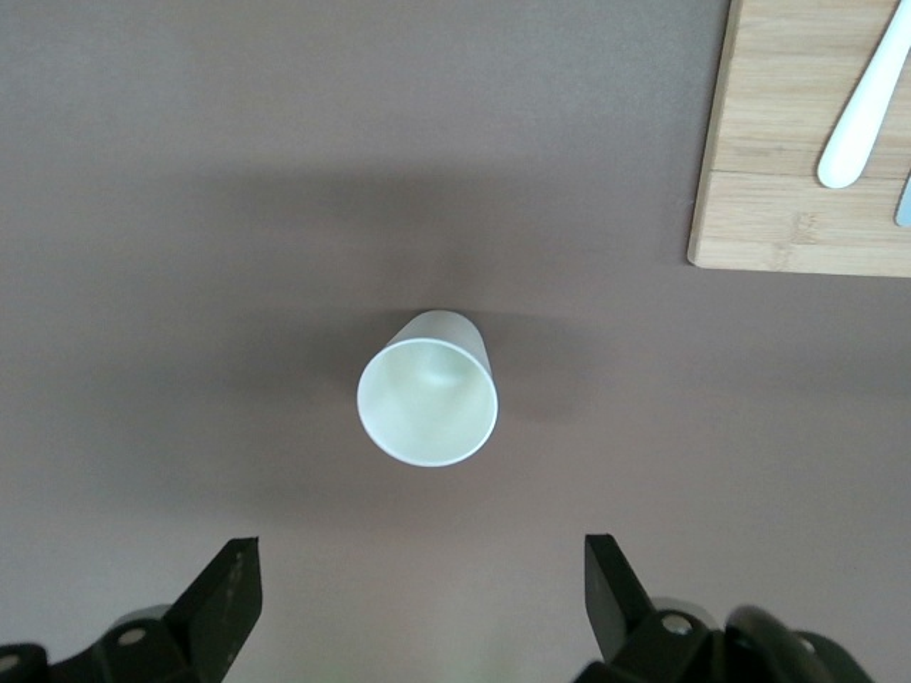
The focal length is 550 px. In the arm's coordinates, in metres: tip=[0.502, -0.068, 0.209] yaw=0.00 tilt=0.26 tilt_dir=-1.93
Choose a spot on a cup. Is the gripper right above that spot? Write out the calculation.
Cup: at (432, 366)
Going straight down, the gripper lands at: (466, 333)
Error right in the picture ≈ -0.025 m
Error up in the picture ≈ -0.032 m
Picture right, in the arm's axes = (cos(yaw), sin(yaw)) = (cos(0.00), sin(0.00)) = (1.000, 0.000)
Picture up, in the arm's axes = (-sin(yaw), cos(yaw)) = (0.000, 1.000)
Move = error right × picture right + error up × picture up = -0.025 × (1.000, 0.000) + (-0.032) × (0.000, 1.000) = (-0.025, -0.032) m
New position = tip + move = (0.502, -0.068) + (-0.025, -0.032) = (0.477, -0.100) m
Distance to move = √((-0.025)² + (-0.032)²) = 0.041 m
Lined up (within 0.02 m)? 0.041 ≥ 0.02, so no
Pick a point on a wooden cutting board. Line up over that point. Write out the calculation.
Wooden cutting board: at (794, 57)
Going straight down, the gripper lands at: (466, 333)
Error right in the picture ≈ 0.171 m
Error up in the picture ≈ 0.150 m
Picture right, in the arm's axes = (cos(yaw), sin(yaw)) = (cos(0.00), sin(0.00)) = (1.000, 0.000)
Picture up, in the arm's axes = (-sin(yaw), cos(yaw)) = (0.000, 1.000)
Move = error right × picture right + error up × picture up = 0.171 × (1.000, 0.000) + 0.150 × (0.000, 1.000) = (0.171, 0.150) m
New position = tip + move = (0.502, -0.068) + (0.171, 0.150) = (0.673, 0.082) m
Distance to move = √(0.171² + 0.150²) = 0.227 m
Lined up already (within 0.02 m)? 0.227 ≥ 0.02, so no
